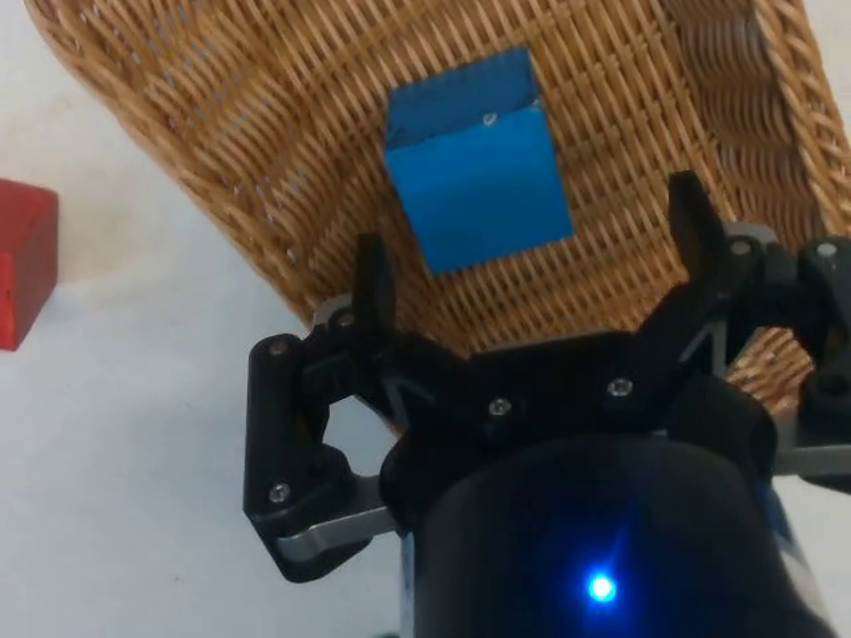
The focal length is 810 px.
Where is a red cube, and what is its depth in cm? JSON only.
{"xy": [23, 259], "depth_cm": 30.5}
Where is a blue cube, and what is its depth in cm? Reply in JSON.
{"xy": [475, 165], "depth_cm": 24.8}
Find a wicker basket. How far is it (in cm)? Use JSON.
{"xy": [240, 120], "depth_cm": 27.3}
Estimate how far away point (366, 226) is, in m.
0.316
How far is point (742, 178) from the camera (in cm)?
30.5
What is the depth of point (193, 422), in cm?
41.5
